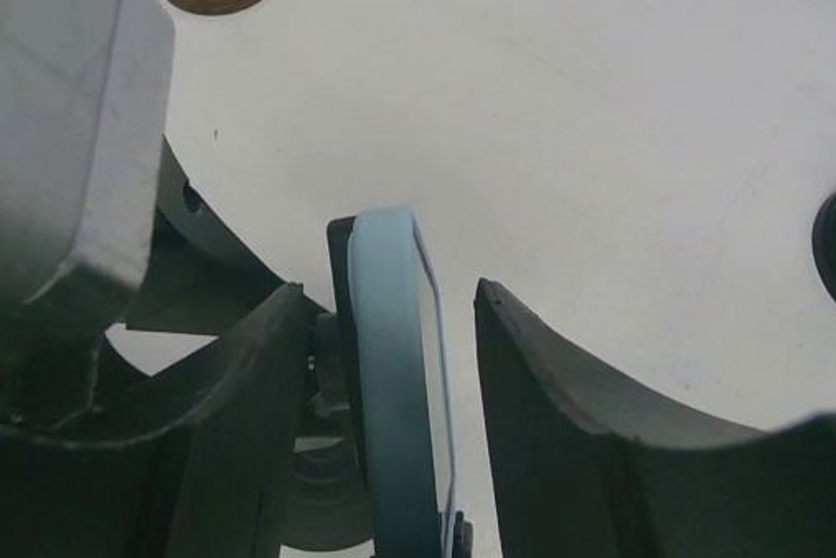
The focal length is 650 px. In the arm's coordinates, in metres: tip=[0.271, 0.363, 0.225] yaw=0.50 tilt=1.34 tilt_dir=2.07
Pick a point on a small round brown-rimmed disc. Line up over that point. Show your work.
Small round brown-rimmed disc: at (195, 2)
Where the gripper would land: (391, 297)
Error right in the image: about -0.142 m
Error up in the image: about 0.288 m
Image right, in the arm's axes = (cos(yaw), sin(yaw)) = (cos(0.50), sin(0.50)) = (0.878, 0.479)
Image up, in the arm's axes = (-sin(yaw), cos(yaw)) = (-0.479, 0.878)
Move = error right * image right + error up * image up = -0.142 * (0.878, 0.479) + 0.288 * (-0.479, 0.878) = (-0.263, 0.185) m
Target = tip + move = (0.271, 0.363) + (-0.263, 0.185) = (0.008, 0.548) m
Length of the move = sqrt((-0.263)^2 + 0.185^2) = 0.322 m
Lined up to begin with (within 0.02 m)? 0.322 >= 0.02, so no
